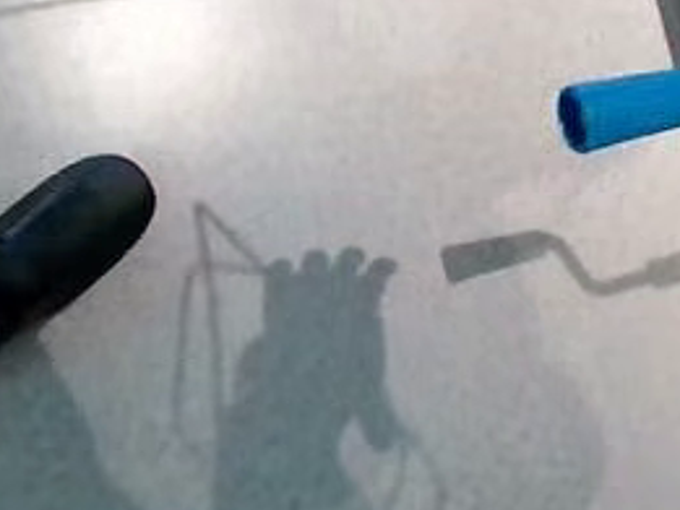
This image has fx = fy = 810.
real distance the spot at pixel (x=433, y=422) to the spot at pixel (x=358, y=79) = 247mm.
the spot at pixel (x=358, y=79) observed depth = 563mm.
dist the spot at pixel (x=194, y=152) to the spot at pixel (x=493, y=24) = 231mm.
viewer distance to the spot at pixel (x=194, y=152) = 552mm.
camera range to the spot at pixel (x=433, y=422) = 575mm.
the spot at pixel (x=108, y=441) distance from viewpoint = 552mm.
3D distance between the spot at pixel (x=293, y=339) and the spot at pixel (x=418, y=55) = 217mm.
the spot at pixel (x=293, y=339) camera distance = 563mm.
